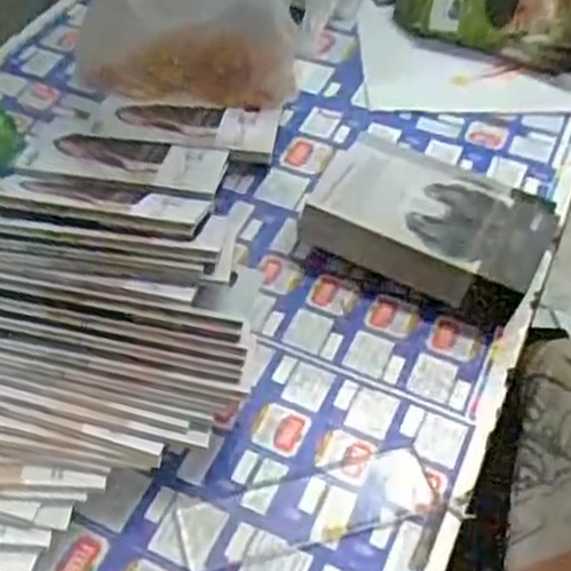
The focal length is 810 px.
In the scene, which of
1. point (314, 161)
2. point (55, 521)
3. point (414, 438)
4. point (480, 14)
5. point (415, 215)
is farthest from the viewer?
point (480, 14)

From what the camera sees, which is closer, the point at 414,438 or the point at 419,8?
the point at 414,438

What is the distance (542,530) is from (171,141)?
43.8 cm

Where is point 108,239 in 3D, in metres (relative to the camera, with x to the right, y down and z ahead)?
(-0.134, -0.035, 0.603)

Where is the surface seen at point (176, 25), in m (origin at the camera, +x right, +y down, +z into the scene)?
(-0.097, -0.233, 0.718)

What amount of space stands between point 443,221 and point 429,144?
14.8cm

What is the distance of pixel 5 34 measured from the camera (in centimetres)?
91.7

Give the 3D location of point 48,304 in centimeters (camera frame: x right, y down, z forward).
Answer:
(-15.5, 1.3, 51.9)

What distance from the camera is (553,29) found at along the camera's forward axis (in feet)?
2.742

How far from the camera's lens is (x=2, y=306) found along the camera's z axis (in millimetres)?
516

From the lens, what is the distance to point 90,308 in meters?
0.523

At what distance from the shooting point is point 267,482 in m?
0.546

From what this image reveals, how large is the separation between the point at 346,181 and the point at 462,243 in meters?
0.105

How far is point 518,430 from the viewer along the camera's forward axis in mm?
607

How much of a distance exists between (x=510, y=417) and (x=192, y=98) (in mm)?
435

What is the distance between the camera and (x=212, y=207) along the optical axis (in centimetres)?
68.7

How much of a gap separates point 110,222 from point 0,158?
0.203m

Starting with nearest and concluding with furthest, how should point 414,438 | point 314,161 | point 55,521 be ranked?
point 55,521
point 414,438
point 314,161

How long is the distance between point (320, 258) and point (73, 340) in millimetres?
227

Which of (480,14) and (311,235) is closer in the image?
(311,235)

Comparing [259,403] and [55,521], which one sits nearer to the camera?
[55,521]

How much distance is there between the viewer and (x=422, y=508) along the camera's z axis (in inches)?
21.16

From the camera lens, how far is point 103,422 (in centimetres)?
51.3
